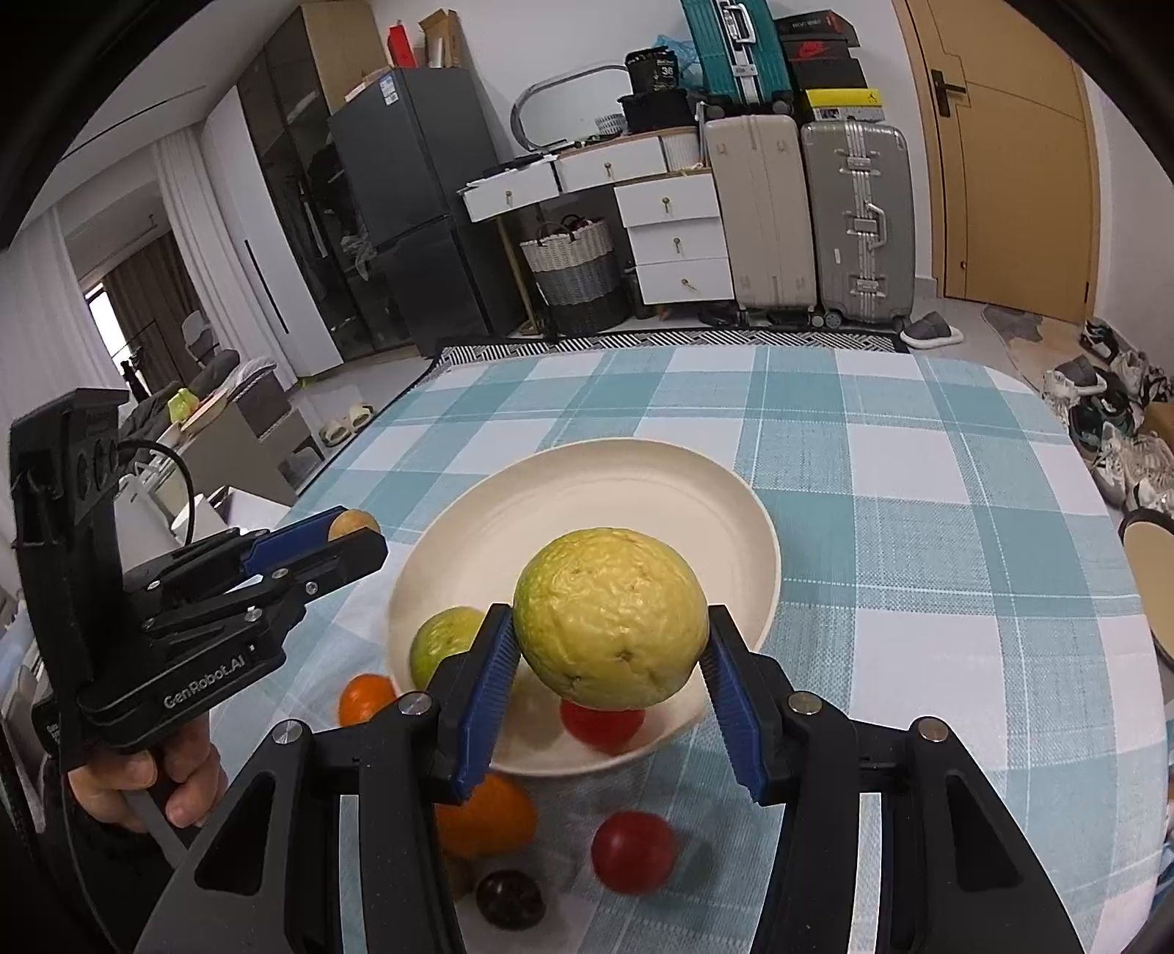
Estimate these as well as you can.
how far apart the cloth at pixel column 955, row 571 and the green fruit at pixel column 450, row 630
Report lengths in cm. Digits only.
23.7
the large yellow-green fruit at pixel column 609, row 607, width
Report lengths in cm. Digits only.
4.6
closest to cam between the green fruit at pixel column 450, row 630 and the large yellow-green fruit at pixel column 609, row 607?
large yellow-green fruit
please estimate depth for the cloth at pixel column 955, row 571
Report lengths in cm. Digits only.
17.5
